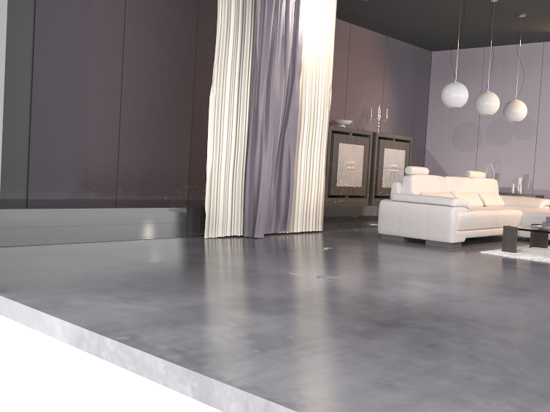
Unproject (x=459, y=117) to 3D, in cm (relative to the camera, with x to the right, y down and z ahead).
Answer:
(324, -156, 1125)

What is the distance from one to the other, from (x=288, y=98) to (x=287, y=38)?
641 millimetres

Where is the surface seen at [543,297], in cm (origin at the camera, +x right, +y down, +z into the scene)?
(175, 60, 422)

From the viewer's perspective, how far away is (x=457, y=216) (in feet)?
22.4

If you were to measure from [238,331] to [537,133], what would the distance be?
8.78m

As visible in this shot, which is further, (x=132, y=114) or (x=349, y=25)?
(x=349, y=25)

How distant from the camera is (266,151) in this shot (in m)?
6.73

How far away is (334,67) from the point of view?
9.58 m

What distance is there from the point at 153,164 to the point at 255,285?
3.61 meters

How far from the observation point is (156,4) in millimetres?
7165

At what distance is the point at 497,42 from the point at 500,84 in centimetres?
69

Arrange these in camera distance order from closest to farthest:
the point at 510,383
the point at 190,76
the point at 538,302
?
the point at 510,383 < the point at 538,302 < the point at 190,76

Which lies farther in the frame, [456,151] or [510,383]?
[456,151]

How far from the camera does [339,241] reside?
22.8 ft

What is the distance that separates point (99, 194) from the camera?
6.84m

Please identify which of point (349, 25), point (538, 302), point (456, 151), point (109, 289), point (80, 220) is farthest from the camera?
point (456, 151)

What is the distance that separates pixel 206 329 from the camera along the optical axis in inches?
116

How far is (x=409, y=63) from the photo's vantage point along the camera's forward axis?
36.4ft

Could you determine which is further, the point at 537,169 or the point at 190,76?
the point at 537,169

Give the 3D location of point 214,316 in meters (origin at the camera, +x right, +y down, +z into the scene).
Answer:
(-0.30, 0.54, 3.18)

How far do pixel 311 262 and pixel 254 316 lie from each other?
80.8 inches

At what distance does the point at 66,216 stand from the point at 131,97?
6.61 feet

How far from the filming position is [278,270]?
4735 mm
